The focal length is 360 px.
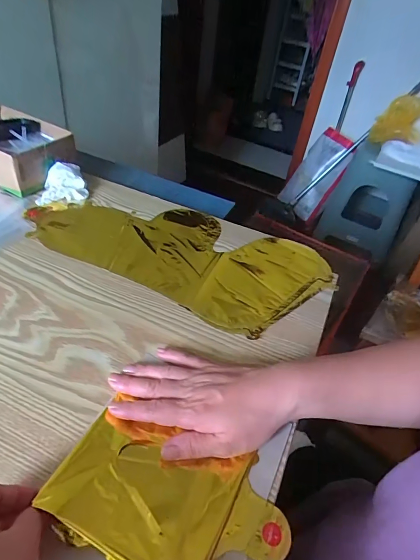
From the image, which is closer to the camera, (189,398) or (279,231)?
(189,398)

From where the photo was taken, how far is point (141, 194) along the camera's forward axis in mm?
634

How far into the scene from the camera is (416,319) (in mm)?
857

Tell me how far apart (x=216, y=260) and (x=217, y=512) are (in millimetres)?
319

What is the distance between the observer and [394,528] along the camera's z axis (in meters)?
0.23

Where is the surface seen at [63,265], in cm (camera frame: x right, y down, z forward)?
(-19.5, -1.9, 48.1)

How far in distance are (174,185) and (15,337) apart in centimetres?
43.9

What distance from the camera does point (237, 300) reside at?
462 mm

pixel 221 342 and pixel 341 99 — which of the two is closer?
pixel 221 342

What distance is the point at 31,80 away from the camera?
0.99m

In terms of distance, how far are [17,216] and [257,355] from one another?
41.7 centimetres

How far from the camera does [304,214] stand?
2133mm

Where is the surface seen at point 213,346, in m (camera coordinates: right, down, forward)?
(0.004, 0.075, 0.408)

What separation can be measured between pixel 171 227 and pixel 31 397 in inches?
12.71

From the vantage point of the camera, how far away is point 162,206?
2.022ft

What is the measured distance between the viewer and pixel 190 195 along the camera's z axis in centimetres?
71.9

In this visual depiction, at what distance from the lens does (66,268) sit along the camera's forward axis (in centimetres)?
47.8

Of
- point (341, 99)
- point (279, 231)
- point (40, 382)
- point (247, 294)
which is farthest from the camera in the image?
point (341, 99)

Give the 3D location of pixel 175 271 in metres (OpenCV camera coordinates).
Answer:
(-0.048, -0.012, 0.500)

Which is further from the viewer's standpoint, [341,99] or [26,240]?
[341,99]

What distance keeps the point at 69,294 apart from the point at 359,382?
337 millimetres

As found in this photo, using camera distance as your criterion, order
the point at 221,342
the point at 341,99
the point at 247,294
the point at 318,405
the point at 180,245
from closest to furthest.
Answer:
the point at 318,405 < the point at 221,342 < the point at 247,294 < the point at 180,245 < the point at 341,99

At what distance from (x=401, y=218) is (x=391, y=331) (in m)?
1.33
